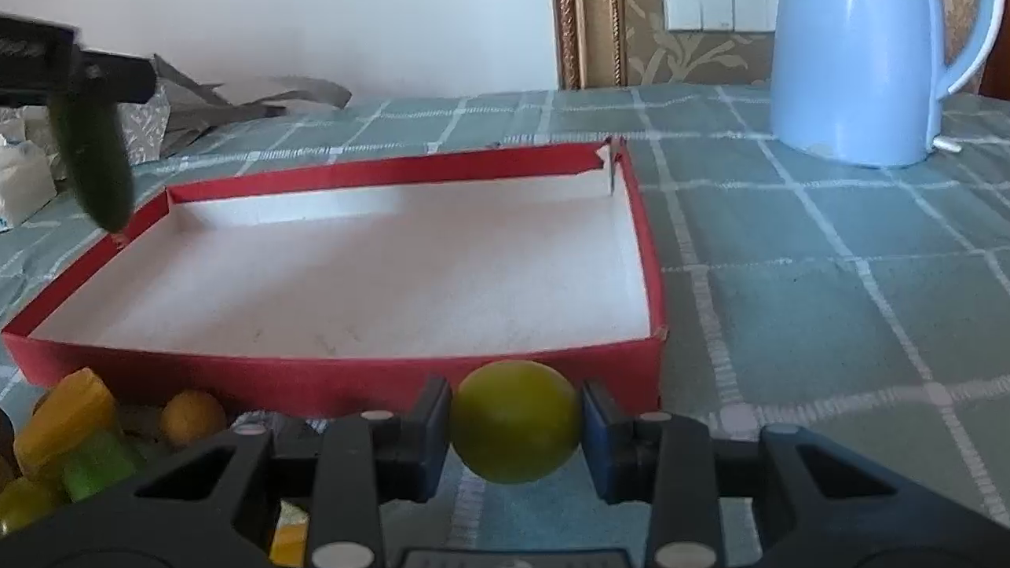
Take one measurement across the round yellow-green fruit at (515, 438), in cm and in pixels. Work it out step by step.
Physical size ≈ 2.8 cm
Opposite edges: (515, 360), (515, 484)
Size in the image = 484 - 360 = 124 px
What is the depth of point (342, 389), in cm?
19.2
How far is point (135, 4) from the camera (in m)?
0.76
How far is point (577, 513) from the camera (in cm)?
16.5
